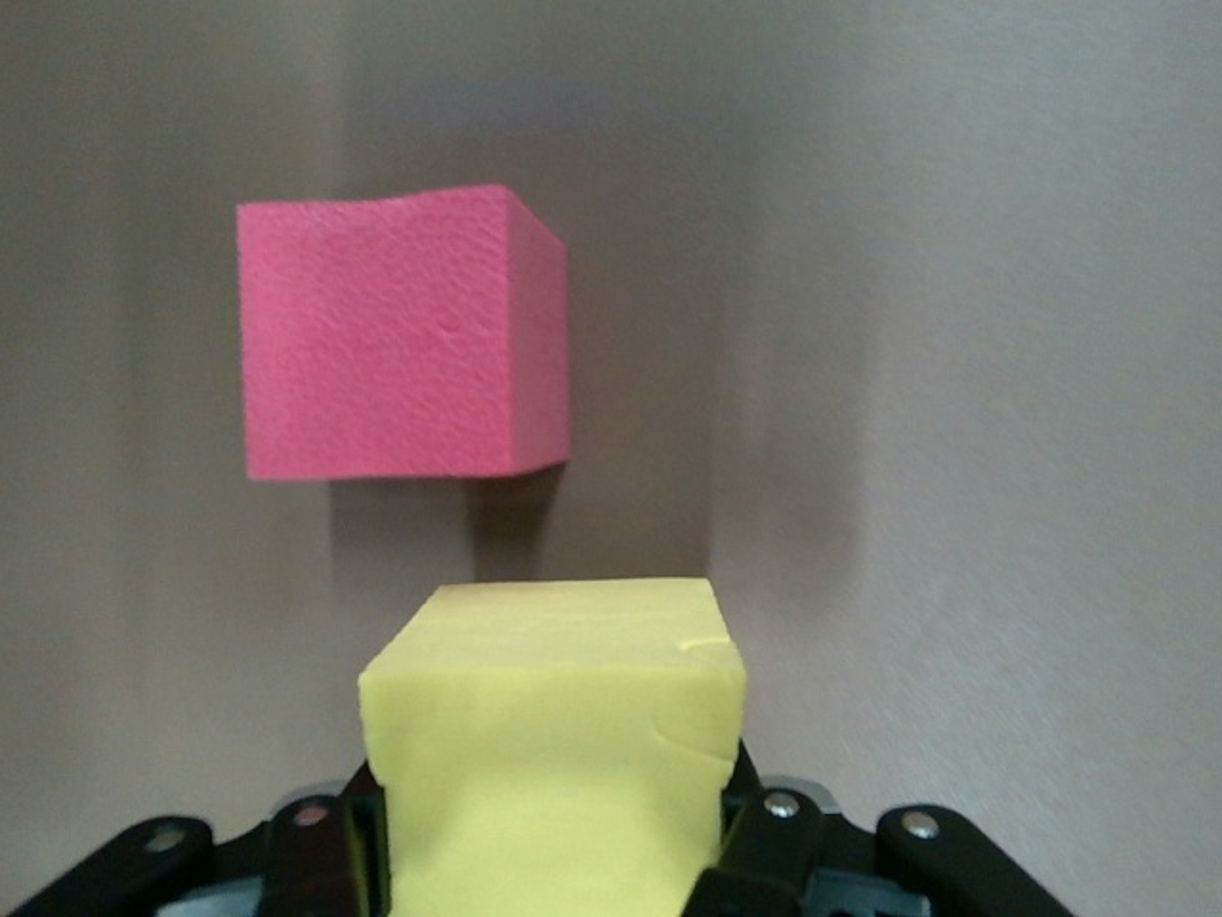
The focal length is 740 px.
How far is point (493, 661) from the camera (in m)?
0.118
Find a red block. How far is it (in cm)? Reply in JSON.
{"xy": [403, 335], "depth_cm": 15.1}
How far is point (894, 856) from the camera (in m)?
0.101
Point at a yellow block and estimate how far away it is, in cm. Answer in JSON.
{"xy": [556, 747], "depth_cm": 11.7}
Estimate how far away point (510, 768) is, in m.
0.117
